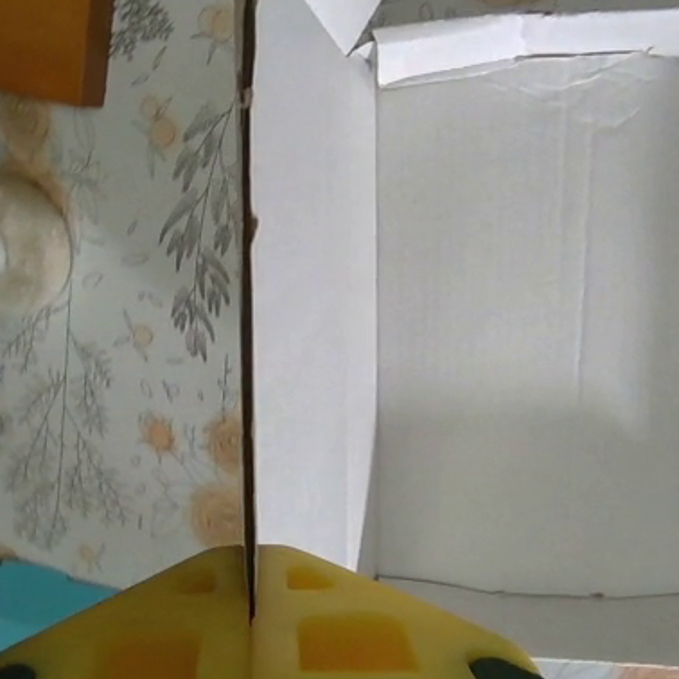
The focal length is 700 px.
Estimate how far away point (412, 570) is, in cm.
27.2
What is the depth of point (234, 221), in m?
0.285
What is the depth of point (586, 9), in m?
0.223
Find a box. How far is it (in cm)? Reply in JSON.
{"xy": [532, 254], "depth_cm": 23.8}
